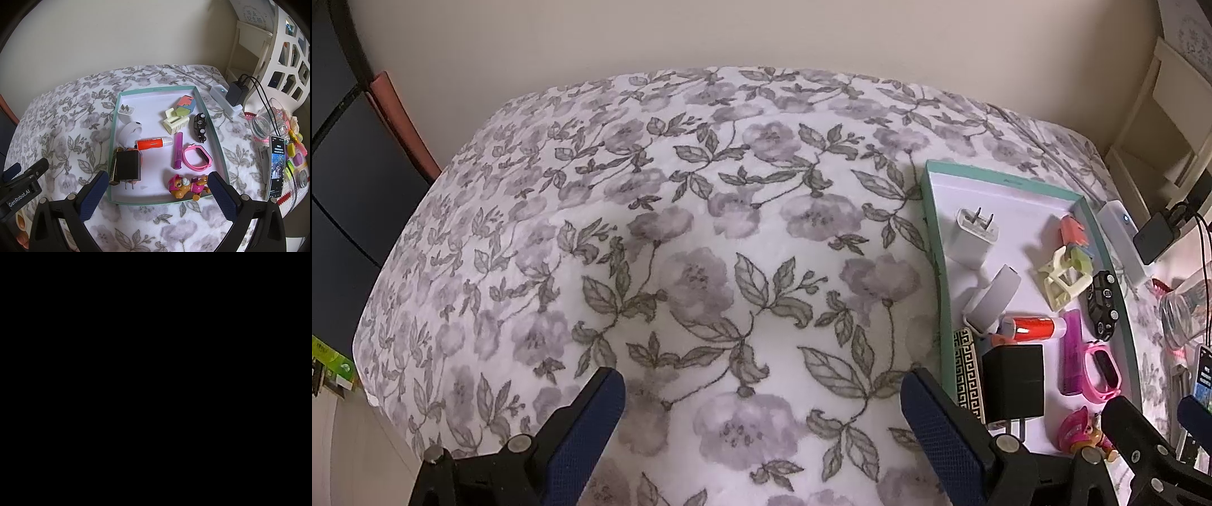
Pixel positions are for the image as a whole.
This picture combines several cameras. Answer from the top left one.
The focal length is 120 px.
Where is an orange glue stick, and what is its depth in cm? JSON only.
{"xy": [153, 143], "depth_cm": 24.5}
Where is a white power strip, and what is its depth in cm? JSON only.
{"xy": [226, 99], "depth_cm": 29.6}
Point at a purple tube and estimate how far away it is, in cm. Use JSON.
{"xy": [178, 151], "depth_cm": 24.0}
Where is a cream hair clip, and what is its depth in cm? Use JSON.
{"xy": [175, 121], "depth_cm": 25.8}
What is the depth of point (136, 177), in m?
0.186
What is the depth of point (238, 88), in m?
0.234
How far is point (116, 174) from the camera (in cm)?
20.3
